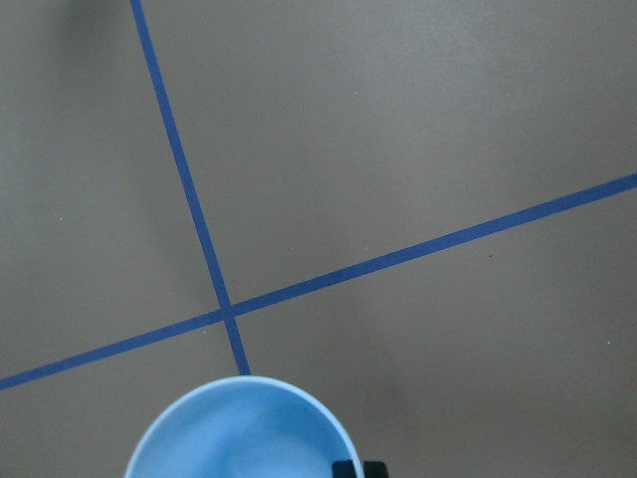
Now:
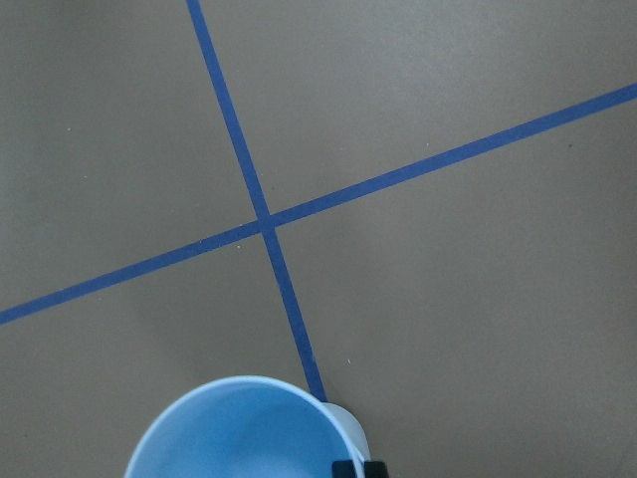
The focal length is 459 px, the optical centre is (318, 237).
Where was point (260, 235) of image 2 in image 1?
[222, 322]
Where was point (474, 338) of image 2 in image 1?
[401, 422]
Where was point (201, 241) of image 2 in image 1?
[173, 325]
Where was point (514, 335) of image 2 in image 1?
[435, 421]
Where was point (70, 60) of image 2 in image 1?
[60, 155]
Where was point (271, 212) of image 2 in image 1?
[232, 303]
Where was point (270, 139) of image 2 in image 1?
[231, 237]
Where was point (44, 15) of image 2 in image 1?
[37, 112]
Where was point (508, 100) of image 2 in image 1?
[438, 211]
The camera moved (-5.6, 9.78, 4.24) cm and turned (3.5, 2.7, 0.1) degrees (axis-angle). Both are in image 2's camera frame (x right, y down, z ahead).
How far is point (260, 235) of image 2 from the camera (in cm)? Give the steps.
Same point in image 1: (222, 322)
Lens distortion: small
Corrected for the turn = (222, 322) rotated by (-3.5, -2.7, -0.1) degrees = (198, 353)
Shift in y = 353 - 235 = 118 px
Pixels from centre = 353 - 237 = 116 px
Depth = (focal length * move down - pixels from centre * move ahead) / shift = (459 * 9.78 - 116 * 4.24) / 118 = (4489.02 - 491.84) / 118 = 3997.18 / 118 = 33.9 cm
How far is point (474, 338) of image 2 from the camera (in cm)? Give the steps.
Same point in image 1: (401, 422)
Lens distortion: small
Corrected for the turn = (401, 422) rotated by (-3.5, -2.7, -0.1) degrees = (381, 454)
Shift in y = 454 - 338 = 116 px
Pixels from centre = 454 - 237 = 217 px
Depth = (focal length * move down - pixels from centre * move ahead) / shift = (459 * 9.78 - 217 * 4.24) / 116 = (4489.02 - 920.08) / 116 = 3568.94 / 116 = 30.8 cm
